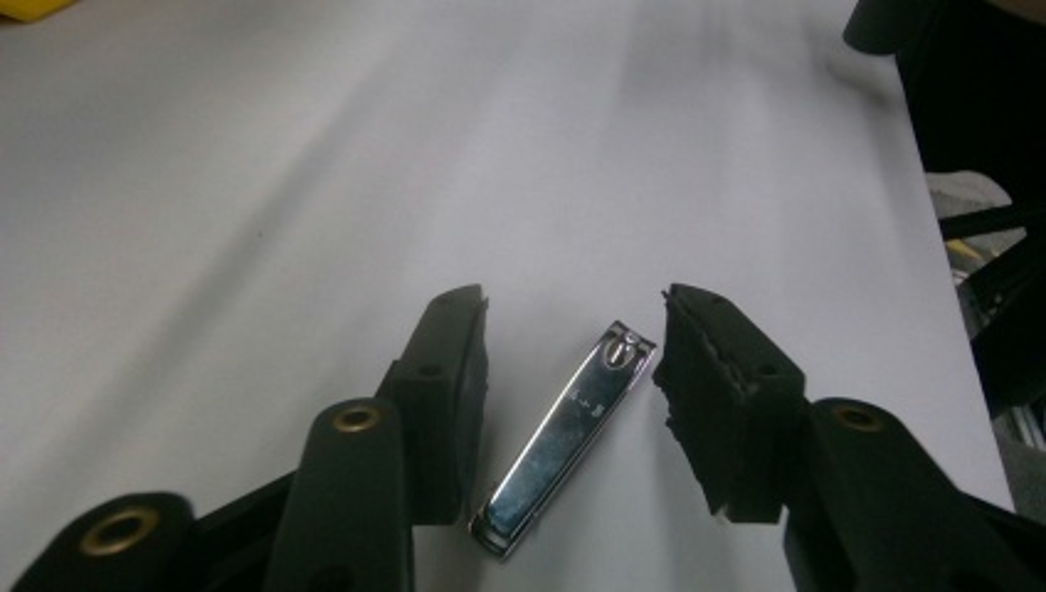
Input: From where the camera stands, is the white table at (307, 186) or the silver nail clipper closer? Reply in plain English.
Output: Between the white table and the silver nail clipper, the one more in the foreground is the silver nail clipper.
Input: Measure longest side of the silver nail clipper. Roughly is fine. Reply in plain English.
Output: Lengthwise, the silver nail clipper comes in at around 2 inches.
